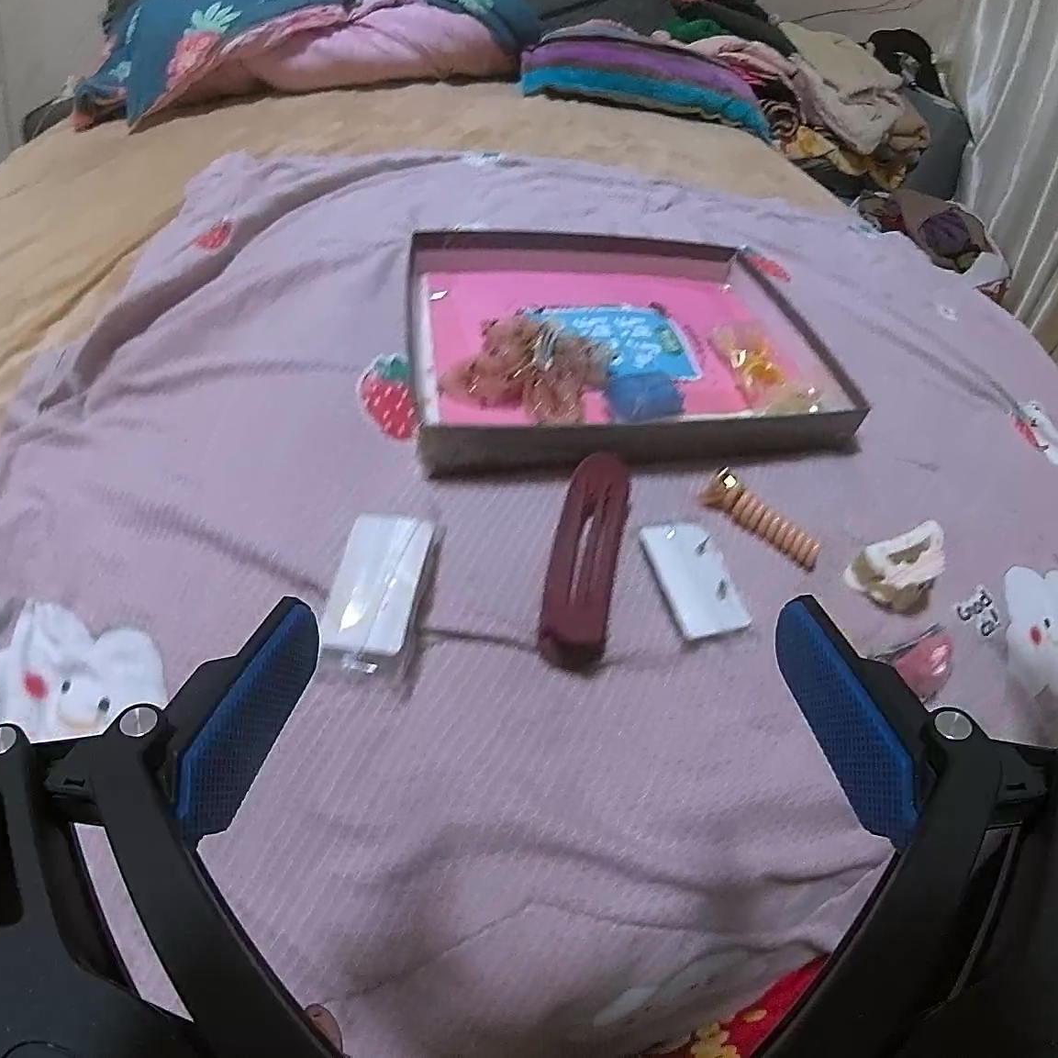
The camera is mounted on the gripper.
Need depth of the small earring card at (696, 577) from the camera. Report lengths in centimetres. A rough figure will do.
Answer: 27 cm
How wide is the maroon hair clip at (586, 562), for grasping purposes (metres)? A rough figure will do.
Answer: 0.03 m
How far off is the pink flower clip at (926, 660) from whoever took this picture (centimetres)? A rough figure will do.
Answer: 23 cm
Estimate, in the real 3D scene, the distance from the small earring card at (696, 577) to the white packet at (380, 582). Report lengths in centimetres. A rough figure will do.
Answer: 15 cm
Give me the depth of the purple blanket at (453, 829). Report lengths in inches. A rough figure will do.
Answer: 7 in
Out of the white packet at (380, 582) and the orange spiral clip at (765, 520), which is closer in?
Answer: The white packet
